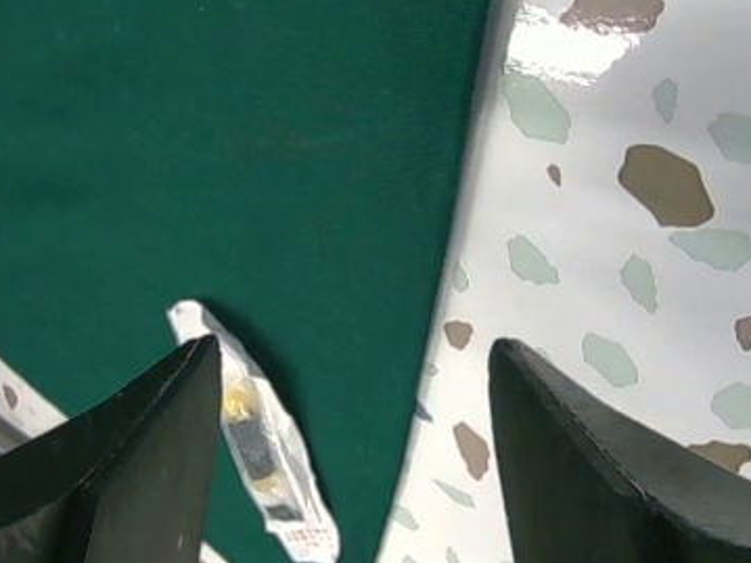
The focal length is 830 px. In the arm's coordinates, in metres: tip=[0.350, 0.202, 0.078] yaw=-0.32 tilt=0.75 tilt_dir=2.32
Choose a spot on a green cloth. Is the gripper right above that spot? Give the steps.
Green cloth: at (109, 24)
Spot straight below the gripper: (539, 218)
Offset right in the picture ≈ -0.152 m
Offset up in the picture ≈ 0.021 m
Picture right, in the arm's axes = (cos(yaw), sin(yaw)) = (cos(-0.32), sin(-0.32)) = (0.949, -0.315)
Picture up, in the arm's axes = (-sin(yaw), cos(yaw)) = (0.315, 0.949)
Move = offset right * picture right + offset up * picture up = -0.152 * (0.949, -0.315) + 0.021 * (0.315, 0.949) = (-0.138, 0.068) m
Target = tip + move = (0.350, 0.202) + (-0.138, 0.068) = (0.212, 0.270) m
Distance to move = sqrt((-0.138)^2 + 0.068^2) = 0.154 m
Lined up (within 0.02 m)? 0.154 >= 0.02, so no
